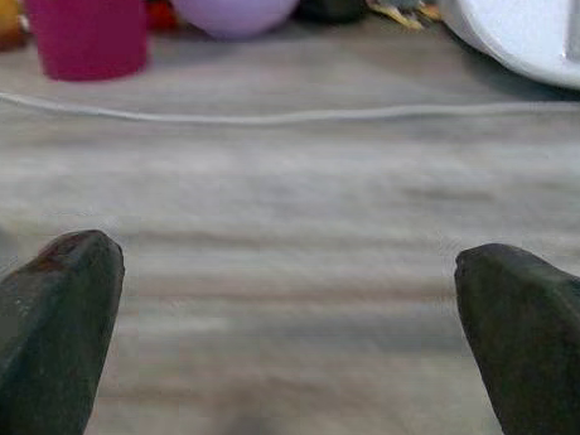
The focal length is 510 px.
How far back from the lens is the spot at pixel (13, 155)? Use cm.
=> Close to 27.5 centimeters.
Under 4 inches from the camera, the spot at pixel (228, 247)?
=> No.
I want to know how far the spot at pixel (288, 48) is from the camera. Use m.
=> The camera is 0.438 meters from the spot at pixel (288, 48).
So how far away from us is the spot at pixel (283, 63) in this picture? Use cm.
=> 40.8 centimeters, roughly.
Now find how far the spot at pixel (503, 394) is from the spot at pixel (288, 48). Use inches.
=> The distance is about 15.5 inches.
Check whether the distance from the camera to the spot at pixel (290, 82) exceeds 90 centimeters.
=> No.
